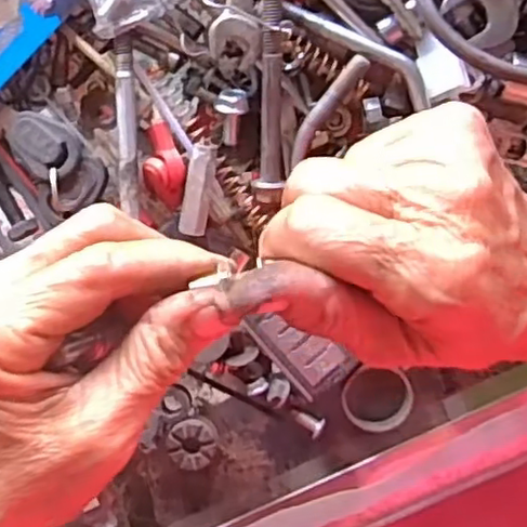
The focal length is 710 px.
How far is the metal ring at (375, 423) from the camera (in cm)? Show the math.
Edge pixels: (340, 399), (415, 399)
True size: about 3.3 cm
Size in the image = 415 - 340 = 75 px
Depth = focal length * true size / size in the image = 710 * 3.3 / 75 = 31.2 cm
